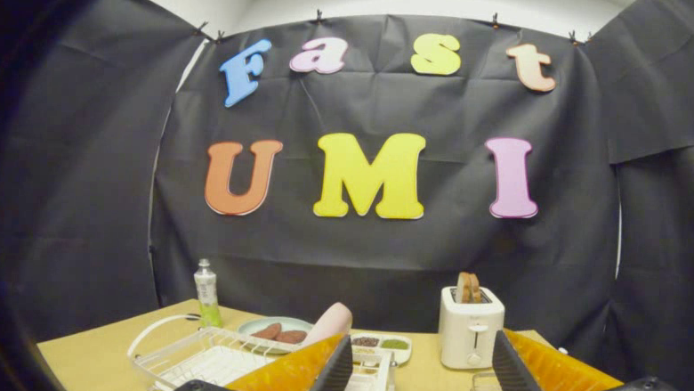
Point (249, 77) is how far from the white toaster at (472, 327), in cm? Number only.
126.0
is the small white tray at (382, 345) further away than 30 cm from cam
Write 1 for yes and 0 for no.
1
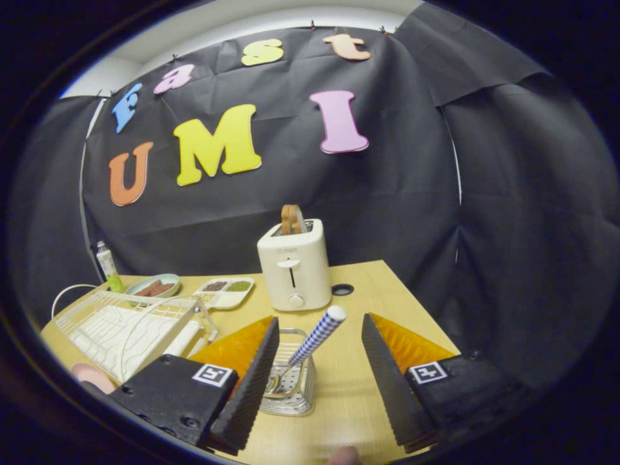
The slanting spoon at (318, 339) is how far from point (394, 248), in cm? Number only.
68.5
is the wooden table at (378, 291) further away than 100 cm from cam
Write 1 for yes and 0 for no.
0
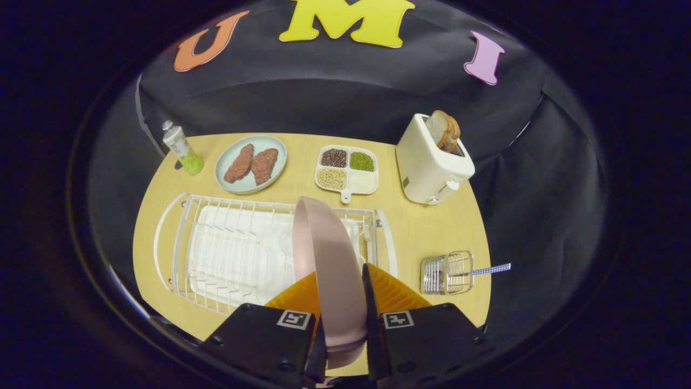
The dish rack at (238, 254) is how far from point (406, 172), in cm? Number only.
46.2
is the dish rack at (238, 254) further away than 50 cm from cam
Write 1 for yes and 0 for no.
0
